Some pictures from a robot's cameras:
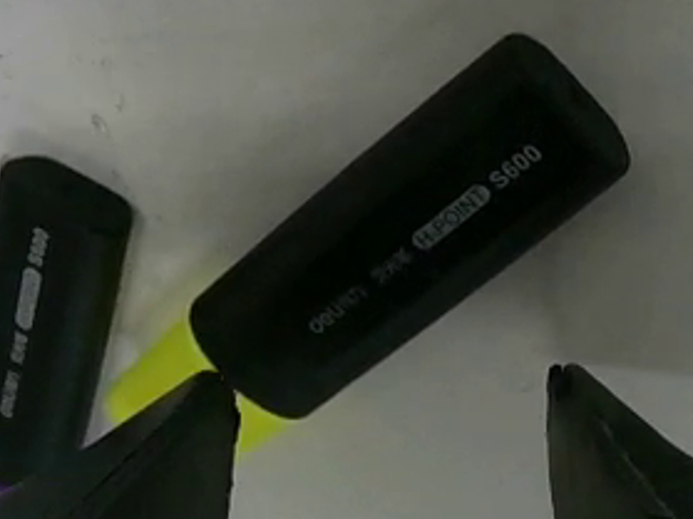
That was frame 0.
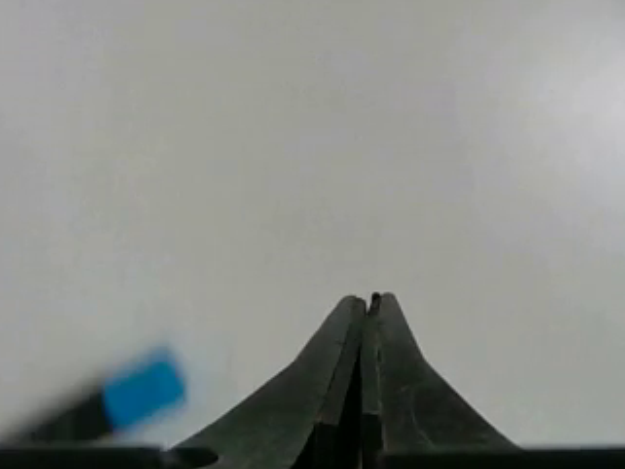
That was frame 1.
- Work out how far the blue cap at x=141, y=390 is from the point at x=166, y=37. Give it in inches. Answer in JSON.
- {"answer_in": 6.6}
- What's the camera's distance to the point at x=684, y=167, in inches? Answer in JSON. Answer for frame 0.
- {"answer_in": 5.1}
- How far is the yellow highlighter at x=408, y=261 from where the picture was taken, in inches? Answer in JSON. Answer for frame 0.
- {"answer_in": 5.5}
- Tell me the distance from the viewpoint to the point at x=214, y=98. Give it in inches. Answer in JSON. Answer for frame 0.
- {"answer_in": 6.0}
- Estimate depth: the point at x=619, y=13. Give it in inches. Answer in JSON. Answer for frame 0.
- {"answer_in": 4.8}
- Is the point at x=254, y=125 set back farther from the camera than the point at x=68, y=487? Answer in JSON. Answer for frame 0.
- {"answer": true}
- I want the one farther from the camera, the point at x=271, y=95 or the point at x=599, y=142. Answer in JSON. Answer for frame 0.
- {"answer": "point at x=271, y=95"}
